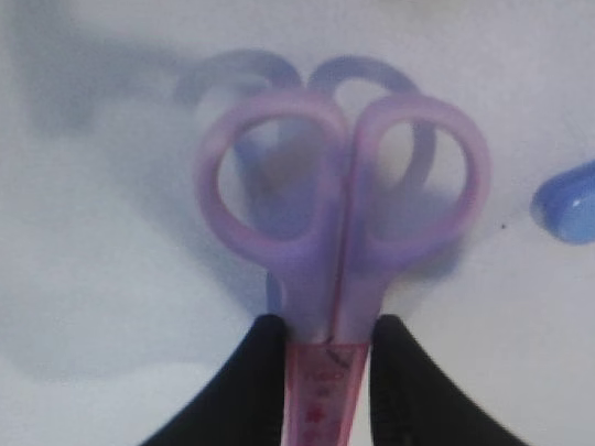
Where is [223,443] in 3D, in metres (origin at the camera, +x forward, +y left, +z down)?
(0.073, 0.010, 0.029)

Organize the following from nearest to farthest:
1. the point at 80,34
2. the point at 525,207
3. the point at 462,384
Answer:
the point at 80,34 → the point at 525,207 → the point at 462,384

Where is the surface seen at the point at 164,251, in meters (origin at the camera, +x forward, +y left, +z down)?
(0.120, 0.029, 0.006)

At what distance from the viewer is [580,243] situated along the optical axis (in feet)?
0.39

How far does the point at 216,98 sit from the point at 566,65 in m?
0.07

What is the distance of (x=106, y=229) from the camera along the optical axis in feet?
0.38

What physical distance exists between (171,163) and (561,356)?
0.11m

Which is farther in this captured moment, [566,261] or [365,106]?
[566,261]

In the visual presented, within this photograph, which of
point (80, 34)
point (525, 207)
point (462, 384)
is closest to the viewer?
point (80, 34)

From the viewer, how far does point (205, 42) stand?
10.0cm

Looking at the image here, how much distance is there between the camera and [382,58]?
0.338ft

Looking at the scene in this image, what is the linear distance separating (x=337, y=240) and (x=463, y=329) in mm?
44

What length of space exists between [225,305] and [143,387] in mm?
32

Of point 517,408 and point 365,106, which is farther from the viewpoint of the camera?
point 517,408

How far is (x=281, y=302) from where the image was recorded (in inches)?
5.00

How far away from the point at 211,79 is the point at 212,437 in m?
0.06

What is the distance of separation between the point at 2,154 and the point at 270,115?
5.2 centimetres

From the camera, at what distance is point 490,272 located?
0.13 metres

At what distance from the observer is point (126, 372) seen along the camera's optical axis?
13.5 cm

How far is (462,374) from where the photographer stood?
0.14 m

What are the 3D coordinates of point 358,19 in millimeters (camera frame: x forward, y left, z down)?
(100, -11, -38)

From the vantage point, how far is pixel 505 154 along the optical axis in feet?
0.37

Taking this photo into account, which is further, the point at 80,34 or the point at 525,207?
the point at 525,207
